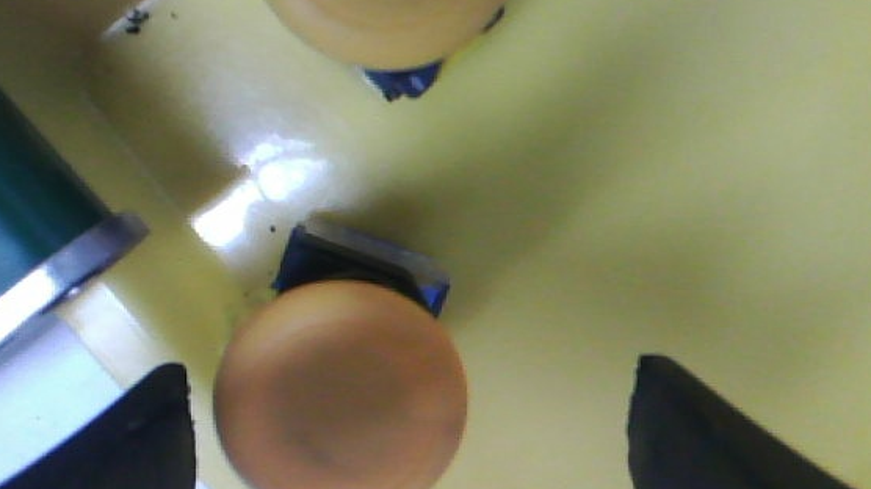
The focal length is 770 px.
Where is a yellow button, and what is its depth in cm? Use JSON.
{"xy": [339, 397], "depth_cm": 11.6}
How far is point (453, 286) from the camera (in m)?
0.190
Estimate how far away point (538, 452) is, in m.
0.197
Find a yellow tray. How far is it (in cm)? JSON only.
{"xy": [732, 134], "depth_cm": 19.0}
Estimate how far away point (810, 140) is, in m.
0.192
